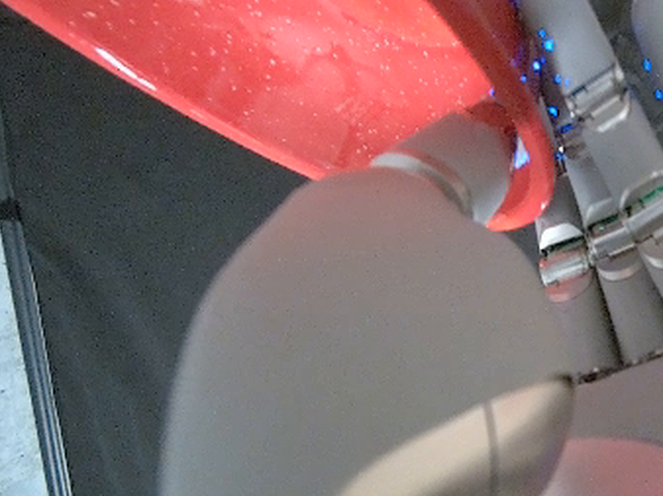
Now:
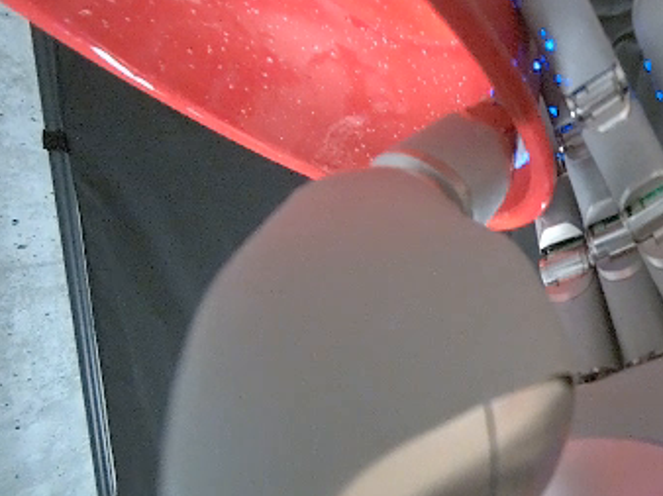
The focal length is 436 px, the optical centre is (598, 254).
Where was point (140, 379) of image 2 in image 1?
[107, 452]
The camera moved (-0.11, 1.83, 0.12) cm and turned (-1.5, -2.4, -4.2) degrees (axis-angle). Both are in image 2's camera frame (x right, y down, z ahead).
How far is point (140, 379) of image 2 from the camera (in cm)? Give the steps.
In image 1: (107, 452)
Lens distortion: small, but non-square pixels can throw off triangulation
Estimated depth ≈ 64.0 cm
